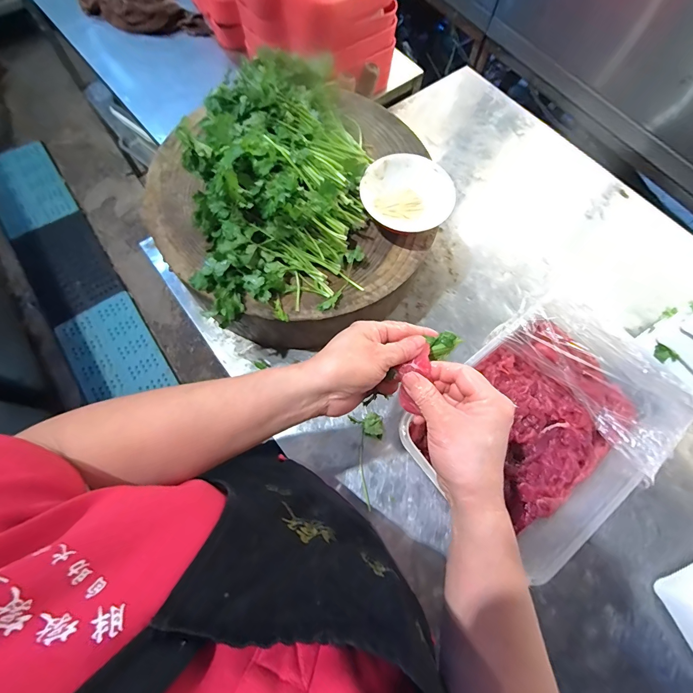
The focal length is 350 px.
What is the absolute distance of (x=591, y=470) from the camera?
17.26 inches

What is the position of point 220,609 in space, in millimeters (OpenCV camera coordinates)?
(-60, 126, 166)

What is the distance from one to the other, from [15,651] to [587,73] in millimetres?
2292

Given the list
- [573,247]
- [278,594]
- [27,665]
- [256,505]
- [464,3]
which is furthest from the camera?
[464,3]

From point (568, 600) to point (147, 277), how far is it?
61.29 inches

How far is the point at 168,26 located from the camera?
75.5cm

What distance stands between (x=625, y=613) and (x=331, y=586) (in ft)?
1.46

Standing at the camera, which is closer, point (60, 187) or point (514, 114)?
point (514, 114)

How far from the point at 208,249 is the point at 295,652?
424 millimetres

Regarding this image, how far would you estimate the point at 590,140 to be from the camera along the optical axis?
126.7cm

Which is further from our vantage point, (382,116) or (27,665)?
(382,116)

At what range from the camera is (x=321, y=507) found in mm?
321

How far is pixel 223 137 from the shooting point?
412 millimetres

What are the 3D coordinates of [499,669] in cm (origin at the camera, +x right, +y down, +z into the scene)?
(10.5, 22.0, 23.7)

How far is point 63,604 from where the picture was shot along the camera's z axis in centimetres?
14.4

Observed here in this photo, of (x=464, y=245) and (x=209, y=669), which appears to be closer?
(x=209, y=669)

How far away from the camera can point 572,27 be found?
1476 millimetres

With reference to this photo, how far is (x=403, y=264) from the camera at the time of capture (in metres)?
0.47

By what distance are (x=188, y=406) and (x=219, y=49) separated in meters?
0.87

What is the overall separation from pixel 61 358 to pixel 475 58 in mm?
1818

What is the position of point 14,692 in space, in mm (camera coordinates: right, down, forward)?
(-113, 118, 118)

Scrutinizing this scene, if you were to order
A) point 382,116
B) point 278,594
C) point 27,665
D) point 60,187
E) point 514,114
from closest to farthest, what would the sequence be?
1. point 27,665
2. point 278,594
3. point 382,116
4. point 514,114
5. point 60,187

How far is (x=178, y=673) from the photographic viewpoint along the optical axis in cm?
14.1
